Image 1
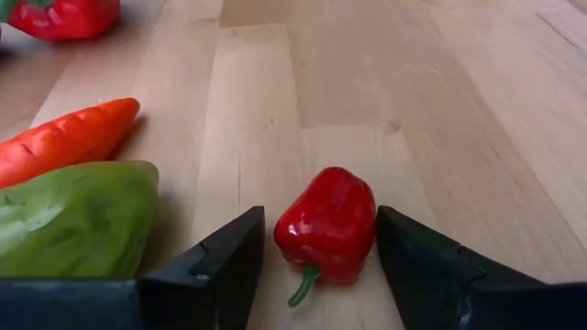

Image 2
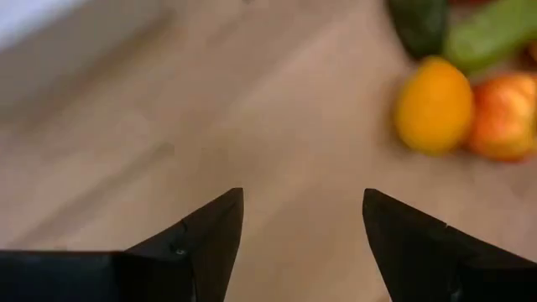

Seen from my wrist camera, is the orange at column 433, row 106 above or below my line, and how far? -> up 1.4 cm
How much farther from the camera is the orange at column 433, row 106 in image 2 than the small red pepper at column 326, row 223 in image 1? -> 14.4 cm
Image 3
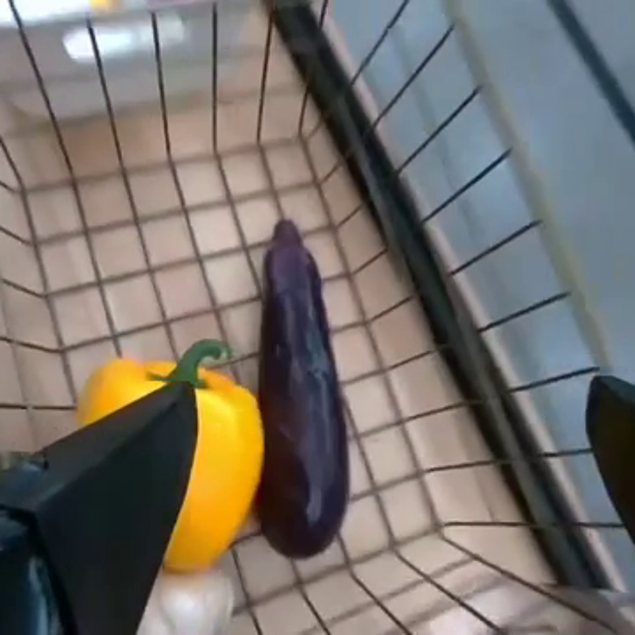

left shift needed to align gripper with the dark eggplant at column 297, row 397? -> yes
